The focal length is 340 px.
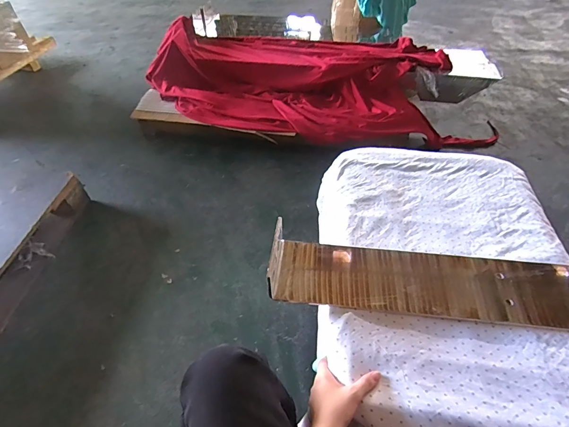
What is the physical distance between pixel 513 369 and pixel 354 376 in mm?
231

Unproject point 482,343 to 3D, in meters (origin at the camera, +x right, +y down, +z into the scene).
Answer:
(0.302, 0.198, 0.520)

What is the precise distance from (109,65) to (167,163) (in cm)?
104.8

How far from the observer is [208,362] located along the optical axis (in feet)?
1.49

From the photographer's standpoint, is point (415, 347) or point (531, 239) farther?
point (531, 239)

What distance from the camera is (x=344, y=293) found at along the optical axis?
57.9cm

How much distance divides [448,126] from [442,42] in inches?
36.09

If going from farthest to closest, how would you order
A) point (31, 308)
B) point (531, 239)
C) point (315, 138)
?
1. point (315, 138)
2. point (31, 308)
3. point (531, 239)

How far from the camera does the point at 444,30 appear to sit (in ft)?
7.11

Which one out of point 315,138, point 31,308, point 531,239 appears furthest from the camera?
point 315,138

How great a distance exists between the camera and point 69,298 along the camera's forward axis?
98.3 centimetres

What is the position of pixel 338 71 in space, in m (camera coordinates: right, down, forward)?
(0.224, -0.591, 1.409)

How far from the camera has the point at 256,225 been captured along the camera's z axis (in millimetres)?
1173

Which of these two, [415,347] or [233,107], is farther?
[233,107]

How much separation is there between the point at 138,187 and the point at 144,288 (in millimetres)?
463

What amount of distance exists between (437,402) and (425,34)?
2.27 m

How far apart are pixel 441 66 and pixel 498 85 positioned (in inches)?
24.69

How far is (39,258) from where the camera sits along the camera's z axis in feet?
3.46

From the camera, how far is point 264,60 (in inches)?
57.66

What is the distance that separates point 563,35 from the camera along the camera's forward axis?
2136 mm

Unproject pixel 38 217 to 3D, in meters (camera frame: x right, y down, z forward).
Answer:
(-0.765, 0.014, 1.058)

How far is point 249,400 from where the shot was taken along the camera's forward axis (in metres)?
0.43

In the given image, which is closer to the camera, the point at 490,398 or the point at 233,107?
the point at 490,398
